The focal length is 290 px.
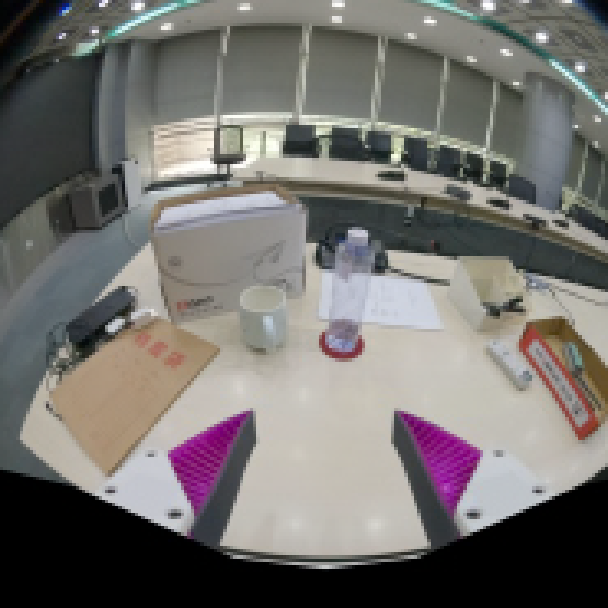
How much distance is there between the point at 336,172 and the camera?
197.7 centimetres

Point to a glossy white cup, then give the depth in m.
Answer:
(264, 317), 0.484 m

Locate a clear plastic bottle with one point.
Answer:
(353, 284)

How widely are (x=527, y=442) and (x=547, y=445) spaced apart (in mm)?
59

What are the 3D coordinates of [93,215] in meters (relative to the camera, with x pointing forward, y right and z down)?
(2.863, -2.816, -1.166)

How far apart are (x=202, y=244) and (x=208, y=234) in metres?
0.023

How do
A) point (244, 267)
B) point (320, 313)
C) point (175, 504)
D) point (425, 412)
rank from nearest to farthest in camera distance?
point (175, 504) → point (425, 412) → point (244, 267) → point (320, 313)

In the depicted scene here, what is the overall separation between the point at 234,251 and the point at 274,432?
13.34 inches

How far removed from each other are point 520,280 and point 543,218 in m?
2.083

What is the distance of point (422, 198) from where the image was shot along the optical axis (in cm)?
173.4

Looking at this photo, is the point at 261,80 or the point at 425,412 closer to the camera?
the point at 425,412

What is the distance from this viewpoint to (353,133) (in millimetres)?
4236

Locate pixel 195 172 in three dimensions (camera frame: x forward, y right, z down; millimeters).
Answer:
(4580, -2017, -2382)

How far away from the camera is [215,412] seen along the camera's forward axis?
432mm

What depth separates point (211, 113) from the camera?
13.065ft

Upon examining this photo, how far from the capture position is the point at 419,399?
0.464 m

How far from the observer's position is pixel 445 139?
15.058 feet

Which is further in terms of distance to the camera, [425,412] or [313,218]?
[313,218]

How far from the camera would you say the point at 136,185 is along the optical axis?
3531 millimetres
